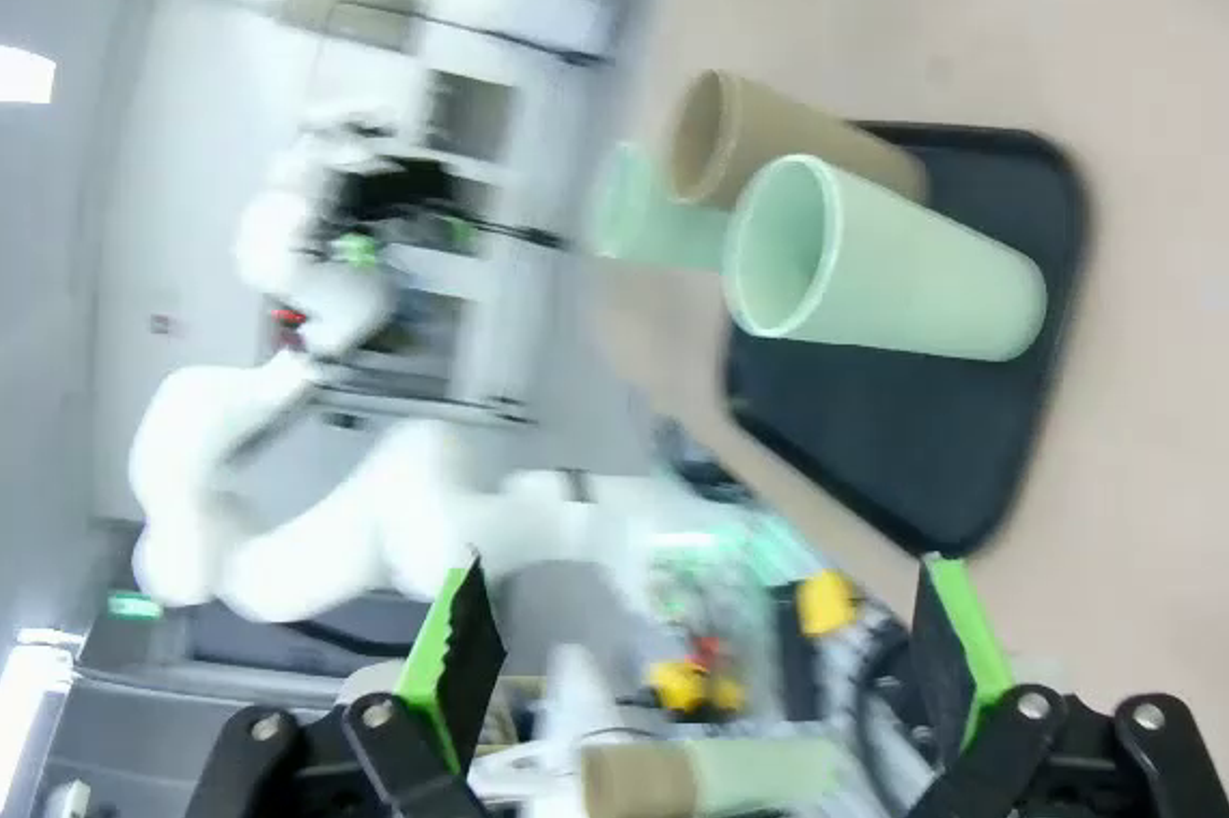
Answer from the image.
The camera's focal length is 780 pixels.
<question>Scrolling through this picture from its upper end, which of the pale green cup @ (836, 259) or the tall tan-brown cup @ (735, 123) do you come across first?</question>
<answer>the tall tan-brown cup</answer>
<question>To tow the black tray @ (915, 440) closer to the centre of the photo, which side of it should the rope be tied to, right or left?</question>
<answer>left</answer>
